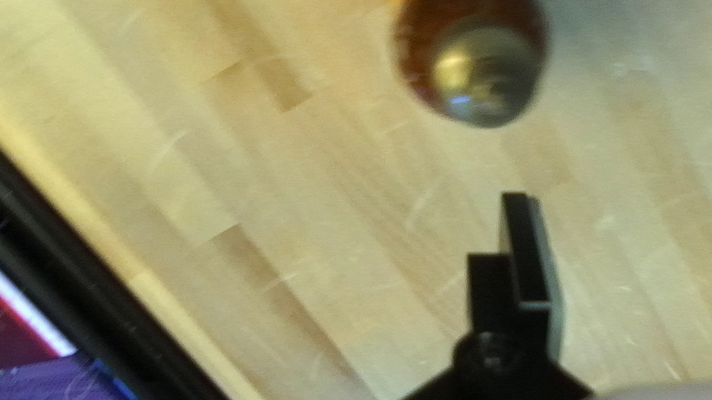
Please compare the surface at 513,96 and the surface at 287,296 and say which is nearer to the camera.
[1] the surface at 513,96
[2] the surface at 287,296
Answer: 1
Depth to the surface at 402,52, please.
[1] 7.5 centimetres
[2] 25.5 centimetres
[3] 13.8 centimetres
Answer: 2
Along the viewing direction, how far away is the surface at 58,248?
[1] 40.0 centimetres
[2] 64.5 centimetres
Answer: 1
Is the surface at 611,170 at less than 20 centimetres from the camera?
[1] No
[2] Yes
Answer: 1
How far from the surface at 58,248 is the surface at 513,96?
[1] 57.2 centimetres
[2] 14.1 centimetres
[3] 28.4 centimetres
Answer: 3
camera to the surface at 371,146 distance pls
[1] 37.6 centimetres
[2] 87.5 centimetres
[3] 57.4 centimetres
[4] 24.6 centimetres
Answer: 1
